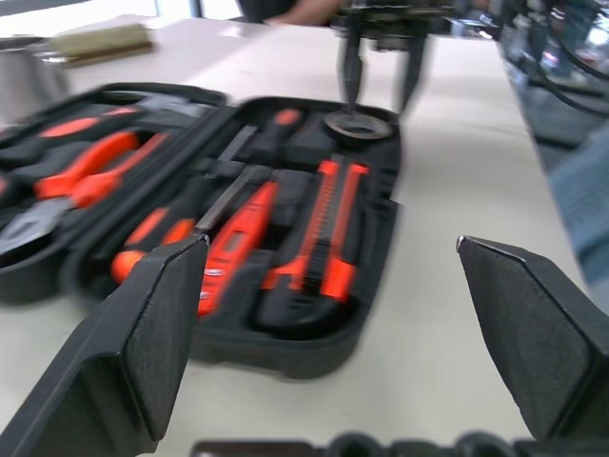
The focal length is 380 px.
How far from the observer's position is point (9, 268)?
17.1cm

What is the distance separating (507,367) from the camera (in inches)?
3.15

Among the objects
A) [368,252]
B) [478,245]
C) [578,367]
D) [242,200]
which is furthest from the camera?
[242,200]

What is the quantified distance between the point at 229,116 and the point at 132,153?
3.25 inches

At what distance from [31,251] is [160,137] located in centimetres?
11.6

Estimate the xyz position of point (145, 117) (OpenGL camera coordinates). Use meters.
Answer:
(-0.130, 0.092, -0.304)

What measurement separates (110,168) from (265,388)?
0.18m

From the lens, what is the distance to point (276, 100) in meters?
0.34

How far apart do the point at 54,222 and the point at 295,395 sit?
0.15m

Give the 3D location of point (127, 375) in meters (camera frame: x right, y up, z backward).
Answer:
(-0.028, -0.023, -0.059)

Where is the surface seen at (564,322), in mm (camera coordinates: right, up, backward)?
(44, -16, -63)

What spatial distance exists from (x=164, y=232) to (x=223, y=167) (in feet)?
0.24

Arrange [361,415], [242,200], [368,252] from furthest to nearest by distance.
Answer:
[242,200], [368,252], [361,415]

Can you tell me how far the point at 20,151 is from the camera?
253 millimetres

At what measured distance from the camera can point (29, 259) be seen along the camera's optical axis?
175mm

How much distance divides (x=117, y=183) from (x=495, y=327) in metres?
0.21

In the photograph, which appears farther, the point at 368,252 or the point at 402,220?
the point at 402,220

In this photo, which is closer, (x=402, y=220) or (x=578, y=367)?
(x=578, y=367)

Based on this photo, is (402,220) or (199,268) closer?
(199,268)

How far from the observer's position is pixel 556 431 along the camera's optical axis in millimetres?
64

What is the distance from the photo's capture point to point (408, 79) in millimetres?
274

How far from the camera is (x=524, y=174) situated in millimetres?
291

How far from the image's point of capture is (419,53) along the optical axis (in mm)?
262
